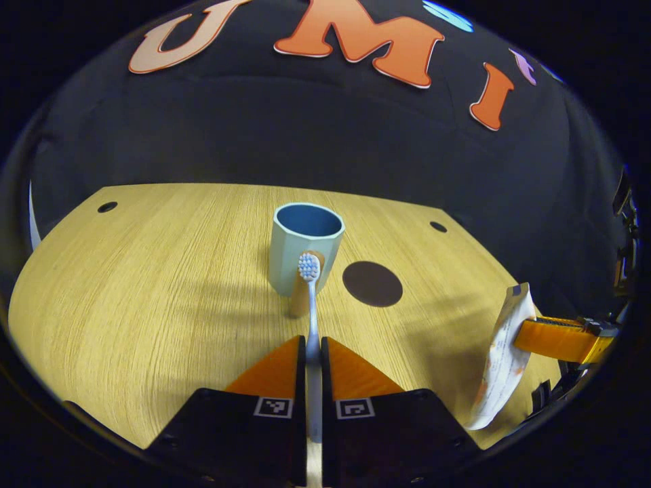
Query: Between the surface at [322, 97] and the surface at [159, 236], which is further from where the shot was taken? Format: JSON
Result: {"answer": "surface at [322, 97]"}
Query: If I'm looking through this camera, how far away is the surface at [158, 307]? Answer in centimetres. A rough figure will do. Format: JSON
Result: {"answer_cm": 21}
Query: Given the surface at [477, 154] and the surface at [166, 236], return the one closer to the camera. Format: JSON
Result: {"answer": "surface at [166, 236]"}
